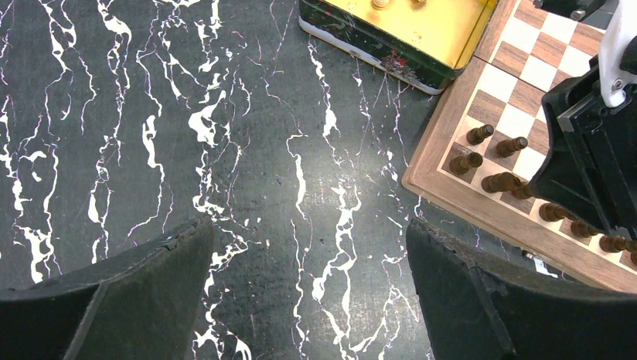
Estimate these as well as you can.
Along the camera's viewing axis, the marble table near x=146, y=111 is 33 cm out.
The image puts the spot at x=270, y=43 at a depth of 35 cm.
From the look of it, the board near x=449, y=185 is 31 cm from the camera.
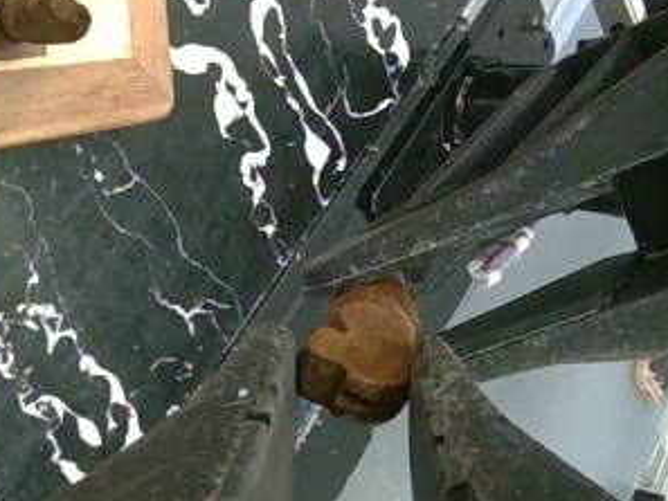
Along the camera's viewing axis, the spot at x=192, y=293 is 40 cm out.
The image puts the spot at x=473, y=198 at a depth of 16 cm.
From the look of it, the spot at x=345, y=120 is 47 cm from the camera.
